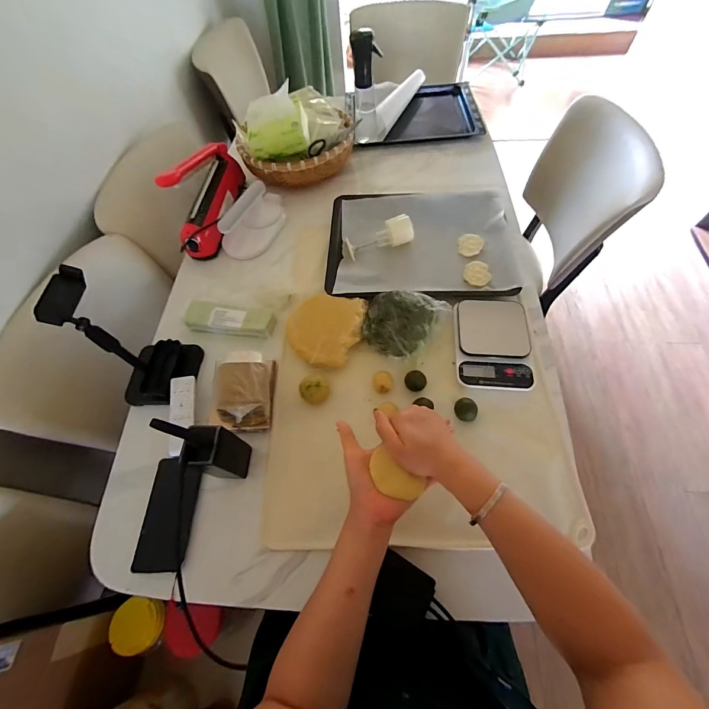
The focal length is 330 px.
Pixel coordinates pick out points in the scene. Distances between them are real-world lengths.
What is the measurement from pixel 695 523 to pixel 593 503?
0.286 meters

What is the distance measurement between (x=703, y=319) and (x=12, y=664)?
2.276 meters

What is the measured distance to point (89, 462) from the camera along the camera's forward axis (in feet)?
2.596

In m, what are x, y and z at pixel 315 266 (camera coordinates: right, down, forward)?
(-0.085, -0.192, 0.725)

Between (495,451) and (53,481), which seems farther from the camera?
(53,481)

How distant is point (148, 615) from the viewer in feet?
1.950

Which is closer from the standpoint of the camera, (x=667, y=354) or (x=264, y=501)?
(x=264, y=501)

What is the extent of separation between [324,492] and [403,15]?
5.388 feet

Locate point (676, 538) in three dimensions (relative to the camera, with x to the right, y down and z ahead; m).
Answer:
(1.033, 0.589, 1.066)

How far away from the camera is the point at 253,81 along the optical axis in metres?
1.288

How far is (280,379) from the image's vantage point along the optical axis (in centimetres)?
62.0

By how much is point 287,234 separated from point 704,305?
1.834m

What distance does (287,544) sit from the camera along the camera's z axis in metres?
0.497

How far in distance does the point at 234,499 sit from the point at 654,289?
6.416 feet

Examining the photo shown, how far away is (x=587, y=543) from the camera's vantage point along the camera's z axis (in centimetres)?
46.3

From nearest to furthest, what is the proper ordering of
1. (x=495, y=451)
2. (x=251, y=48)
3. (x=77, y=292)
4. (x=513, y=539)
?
(x=513, y=539)
(x=77, y=292)
(x=495, y=451)
(x=251, y=48)

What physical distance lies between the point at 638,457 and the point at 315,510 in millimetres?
1258

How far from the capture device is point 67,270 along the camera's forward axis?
44.3 centimetres

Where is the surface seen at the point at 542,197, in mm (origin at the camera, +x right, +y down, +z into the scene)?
(579, -483, 1021)

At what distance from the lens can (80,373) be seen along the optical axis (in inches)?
26.48

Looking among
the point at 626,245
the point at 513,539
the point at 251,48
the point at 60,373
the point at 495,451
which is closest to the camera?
the point at 513,539

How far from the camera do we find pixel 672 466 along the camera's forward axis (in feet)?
3.800
